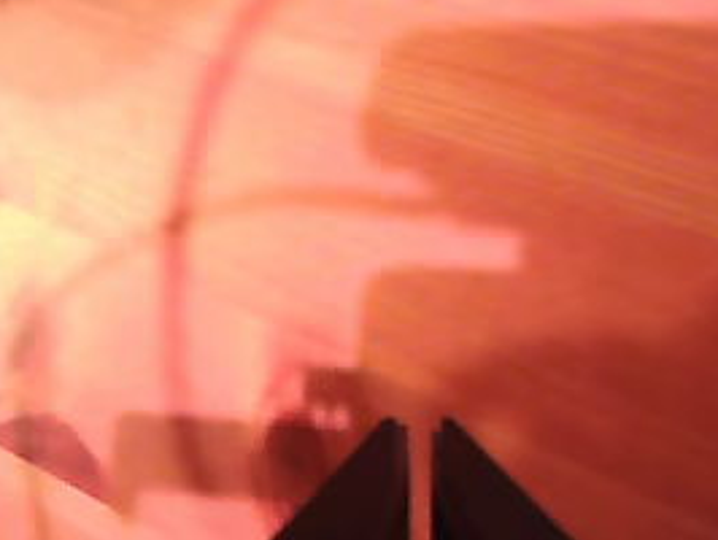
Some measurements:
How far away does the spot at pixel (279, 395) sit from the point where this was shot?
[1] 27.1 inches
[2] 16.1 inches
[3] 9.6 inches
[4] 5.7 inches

[3] 9.6 inches

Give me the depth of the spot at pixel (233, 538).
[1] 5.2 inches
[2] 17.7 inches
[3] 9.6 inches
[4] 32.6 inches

[3] 9.6 inches

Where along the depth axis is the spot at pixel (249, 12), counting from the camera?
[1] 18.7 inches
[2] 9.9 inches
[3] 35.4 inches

[2] 9.9 inches

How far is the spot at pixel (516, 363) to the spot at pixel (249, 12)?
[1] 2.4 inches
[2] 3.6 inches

[2] 3.6 inches

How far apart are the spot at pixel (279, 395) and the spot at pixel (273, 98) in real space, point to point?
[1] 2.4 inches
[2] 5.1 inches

[1] 2.4 inches

